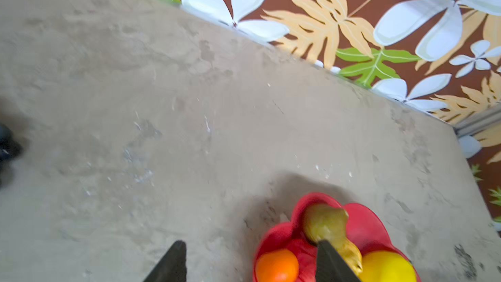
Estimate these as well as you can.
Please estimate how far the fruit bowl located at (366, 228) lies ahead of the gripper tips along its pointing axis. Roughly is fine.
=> approximately 17 centimetres
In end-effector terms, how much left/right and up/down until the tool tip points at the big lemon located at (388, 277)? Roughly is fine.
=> right: 17 centimetres; down: 19 centimetres
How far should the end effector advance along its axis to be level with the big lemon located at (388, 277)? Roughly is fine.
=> approximately 11 centimetres
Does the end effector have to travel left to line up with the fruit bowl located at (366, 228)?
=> nope
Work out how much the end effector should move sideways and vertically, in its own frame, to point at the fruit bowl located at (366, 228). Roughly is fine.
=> right: 17 centimetres; down: 18 centimetres
